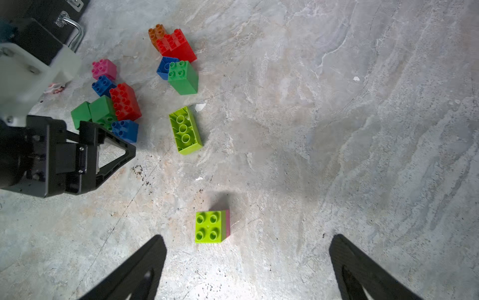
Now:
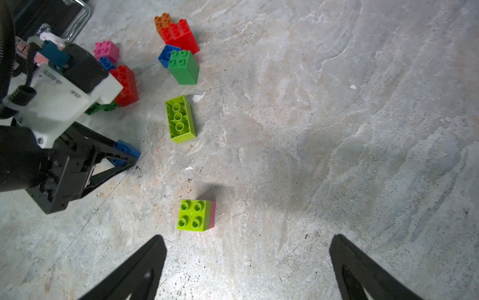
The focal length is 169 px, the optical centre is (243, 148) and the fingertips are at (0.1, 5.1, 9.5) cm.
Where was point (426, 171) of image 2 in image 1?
[439, 157]
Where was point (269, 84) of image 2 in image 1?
[270, 85]
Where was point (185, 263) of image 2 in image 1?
[205, 273]
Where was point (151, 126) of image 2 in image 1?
[156, 140]
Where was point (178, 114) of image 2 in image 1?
[182, 125]
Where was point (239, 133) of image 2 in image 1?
[245, 138]
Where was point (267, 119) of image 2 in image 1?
[272, 121]
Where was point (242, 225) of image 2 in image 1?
[258, 230]
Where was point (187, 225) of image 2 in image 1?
[205, 237]
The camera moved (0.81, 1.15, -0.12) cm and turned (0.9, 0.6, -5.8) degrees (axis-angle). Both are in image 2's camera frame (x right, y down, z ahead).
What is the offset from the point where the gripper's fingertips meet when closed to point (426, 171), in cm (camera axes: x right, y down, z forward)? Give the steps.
Match in image 1: (439, 157)
Lens distortion: small
Without the rotation = (439, 157) rotated by (-0.9, -0.6, 5.8) degrees = (433, 179)
Parallax in y = 179 - 171 = 8 px, too small to triangulate
Depth by eye: about 21.7 cm
Right of the camera: about 23.6 cm
Down from the camera: about 2.8 cm
From the fingertips = (right, down, depth) - fingertips = (23.6, 2.8, 21.7) - (0.1, 5.1, 9.5) = (23.5, -2.3, 12.2) cm
Would closing now pinch that exact spot? no
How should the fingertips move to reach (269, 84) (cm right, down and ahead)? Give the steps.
Match in image 1: (270, 85)
Lens distortion: small
Without the rotation = (270, 85) rotated by (-0.9, -0.6, 5.8) degrees = (274, 91)
Parallax in y = 91 - 84 = 7 px, too small to triangulate
Depth by eye: about 28.1 cm
Right of the camera: about 4.2 cm
Down from the camera: about -10.0 cm
From the fingertips = (right, down, depth) - fingertips = (4.2, -10.0, 28.1) - (0.1, 5.1, 9.5) = (4.1, -15.1, 18.6) cm
Would closing now pinch that exact spot? no
